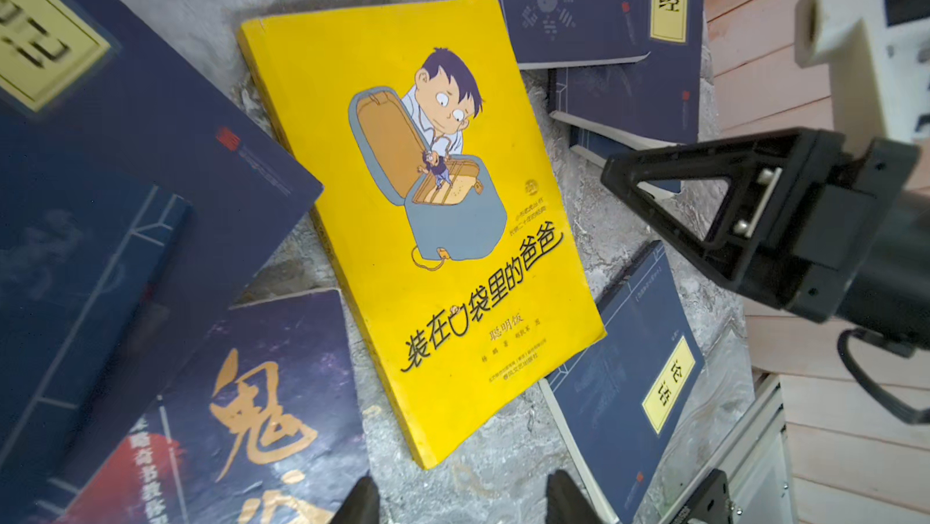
> If a laser pointer held at the yellow book at (394, 93) put its dot on the dark book at (618, 394), in which direction across the image was it shining, left or right?
right
> With y measured upward from the image's bottom edge, is the y of the dark book at (618, 394) greater than the y of the yellow book at (394, 93)?
no
> In OpenGL-style texture coordinates with v = 0 at the bottom of the image, which has the smaller v, the yellow book at (394, 93) or the dark book at (618, 394)?
the dark book
> From the camera's view, which side of the dark book at (618, 394) faces away from the yellow book at (394, 93), right or left, so a sideways reach there won't hit the yellow book at (394, 93)?
right
